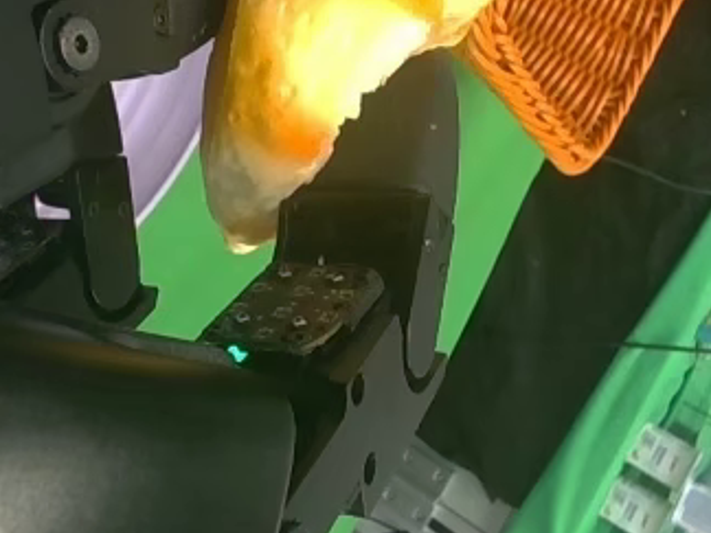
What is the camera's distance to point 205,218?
0.332 metres

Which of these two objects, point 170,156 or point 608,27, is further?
point 608,27

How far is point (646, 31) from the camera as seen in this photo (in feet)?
1.404

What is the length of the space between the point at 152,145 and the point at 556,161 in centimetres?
19.6

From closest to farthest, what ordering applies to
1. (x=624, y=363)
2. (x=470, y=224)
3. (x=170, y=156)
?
1. (x=170, y=156)
2. (x=470, y=224)
3. (x=624, y=363)

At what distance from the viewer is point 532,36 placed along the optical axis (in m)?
0.431

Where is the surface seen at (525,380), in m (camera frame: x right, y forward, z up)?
(0.173, 0.895, -0.115)

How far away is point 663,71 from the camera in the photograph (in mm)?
884

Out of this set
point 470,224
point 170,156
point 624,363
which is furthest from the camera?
point 624,363

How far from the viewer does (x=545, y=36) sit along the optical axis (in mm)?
432

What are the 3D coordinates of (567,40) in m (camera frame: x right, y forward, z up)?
(0.107, 0.431, 0.115)

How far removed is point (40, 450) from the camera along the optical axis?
0.074m

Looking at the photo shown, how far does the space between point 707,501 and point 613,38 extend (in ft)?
1.970

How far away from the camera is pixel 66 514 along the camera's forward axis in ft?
0.249

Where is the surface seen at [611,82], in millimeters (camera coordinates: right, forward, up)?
(127, 427, 93)

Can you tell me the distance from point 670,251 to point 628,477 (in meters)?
0.238

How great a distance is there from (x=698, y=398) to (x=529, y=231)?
30.4 centimetres

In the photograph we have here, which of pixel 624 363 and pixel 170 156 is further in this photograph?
pixel 624 363

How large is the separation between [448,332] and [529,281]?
342 millimetres

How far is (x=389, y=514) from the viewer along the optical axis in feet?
3.100

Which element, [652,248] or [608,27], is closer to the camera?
[608,27]

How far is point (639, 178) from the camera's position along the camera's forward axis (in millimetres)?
881
